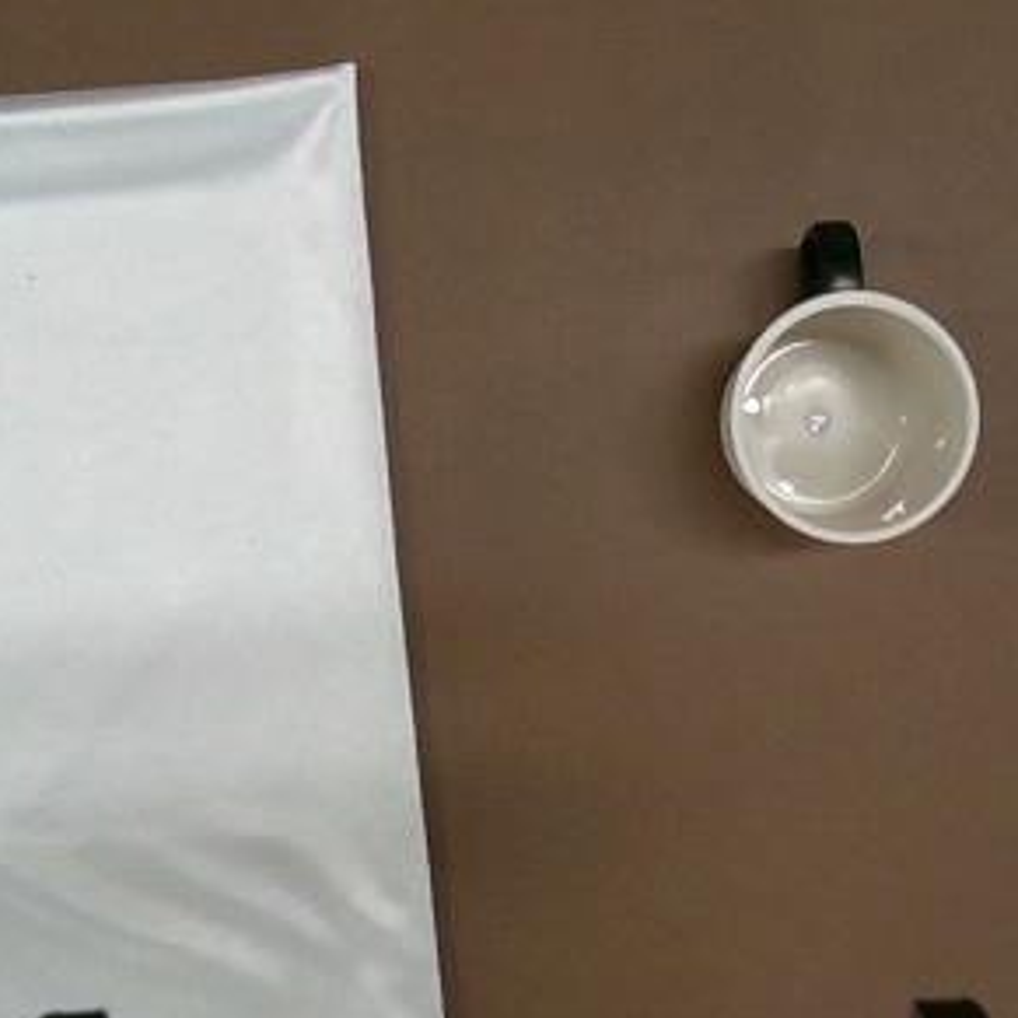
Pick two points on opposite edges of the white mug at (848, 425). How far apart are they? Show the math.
True size: about 10.7 cm
Edge pixels: (795, 529), (910, 305)
Size in pixels = sqrt((910 - 795)^2 + (529 - 305)^2) = 252 px
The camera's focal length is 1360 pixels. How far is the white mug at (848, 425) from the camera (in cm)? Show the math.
Distance = focal length * true size / size in pixels = 1360 * 10.7 / 252 = 57.7 cm
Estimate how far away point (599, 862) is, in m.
0.61
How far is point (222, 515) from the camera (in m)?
0.60
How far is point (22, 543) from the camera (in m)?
0.60
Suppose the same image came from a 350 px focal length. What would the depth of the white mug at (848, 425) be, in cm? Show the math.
Distance = focal length * true size / size in pixels = 350 * 10.7 / 252 = 14.9 cm
